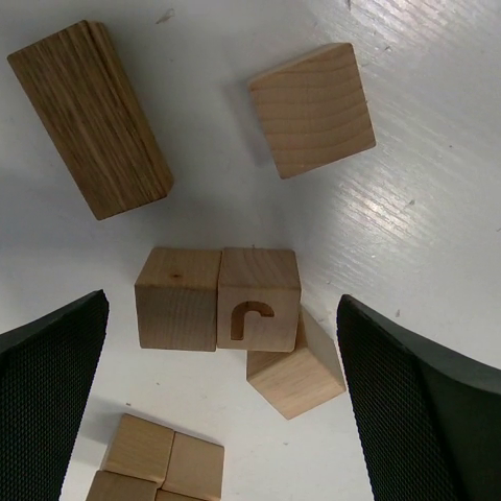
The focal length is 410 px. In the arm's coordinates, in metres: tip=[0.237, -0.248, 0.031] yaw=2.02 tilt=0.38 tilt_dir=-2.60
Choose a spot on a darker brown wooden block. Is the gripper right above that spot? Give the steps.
Darker brown wooden block: at (72, 77)
Where the gripper would land: (220, 301)
Error right in the picture ~ -0.047 m
Error up in the picture ~ 0.074 m
Picture right, in the arm's axes = (cos(yaw), sin(yaw)) = (cos(2.02), sin(2.02)) = (-0.434, 0.901)
Picture up, in the arm's axes = (-sin(yaw), cos(yaw)) = (-0.901, -0.434)
Move = error right * picture right + error up * picture up = -0.047 * (-0.434, 0.901) + 0.074 * (-0.901, -0.434) = (-0.046, -0.074) m
Target = tip + move = (0.237, -0.248) + (-0.046, -0.074) = (0.191, -0.322) m
Distance to move = sqrt((-0.046)**2 + (-0.074)**2) = 0.087 m
Lined up (within 0.02 m)? 0.087 >= 0.02, so no
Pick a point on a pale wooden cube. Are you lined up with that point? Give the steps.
Pale wooden cube: at (260, 281)
Where the gripper would land: (220, 301)
Error right in the picture ~ 0.015 m
Error up in the picture ~ 0.007 m
Picture right, in the arm's axes = (cos(yaw), sin(yaw)) = (cos(2.02), sin(2.02)) = (-0.434, 0.901)
Picture up, in the arm's axes = (-sin(yaw), cos(yaw)) = (-0.901, -0.434)
Move = error right * picture right + error up * picture up = 0.015 * (-0.434, 0.901) + 0.007 * (-0.901, -0.434) = (-0.013, 0.010) m
Target = tip + move = (0.237, -0.248) + (-0.013, 0.010) = (0.224, -0.238) m
Distance to move = sqrt((-0.013)**2 + 0.010**2) = 0.016 m
Lined up (within 0.02 m)? 0.016 < 0.02, so yes
